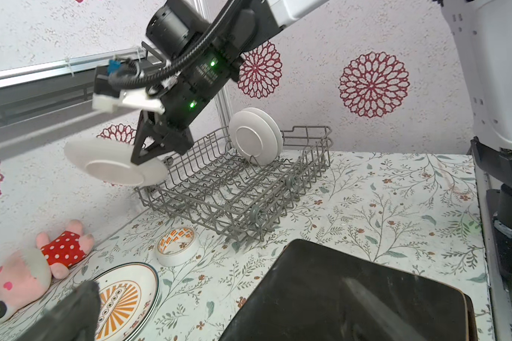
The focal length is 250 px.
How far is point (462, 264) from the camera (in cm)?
35.6
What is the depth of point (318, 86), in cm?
78.9
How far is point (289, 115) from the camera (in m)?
0.89
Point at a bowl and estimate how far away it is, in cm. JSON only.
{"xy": [177, 244], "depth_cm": 54.4}
